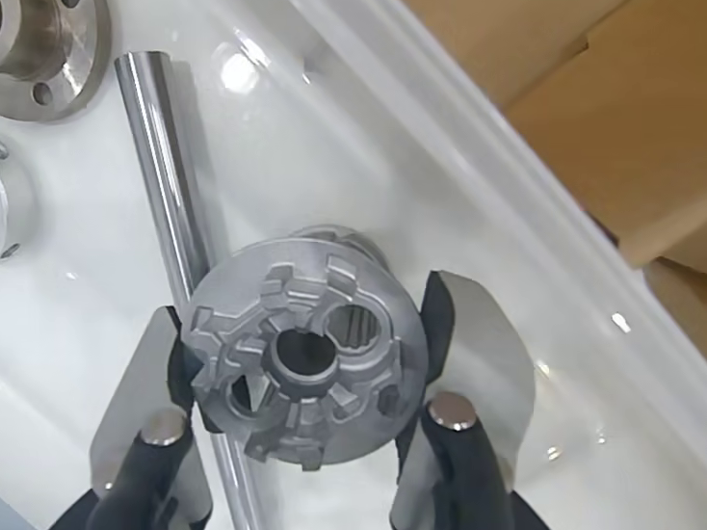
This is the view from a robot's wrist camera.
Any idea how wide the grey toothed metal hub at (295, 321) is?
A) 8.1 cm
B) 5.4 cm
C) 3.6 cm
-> B
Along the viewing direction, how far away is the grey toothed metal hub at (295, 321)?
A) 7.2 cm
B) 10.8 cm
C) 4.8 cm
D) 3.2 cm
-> B
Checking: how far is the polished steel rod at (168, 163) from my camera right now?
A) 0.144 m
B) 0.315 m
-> A
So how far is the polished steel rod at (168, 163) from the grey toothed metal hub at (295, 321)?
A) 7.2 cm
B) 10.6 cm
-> A
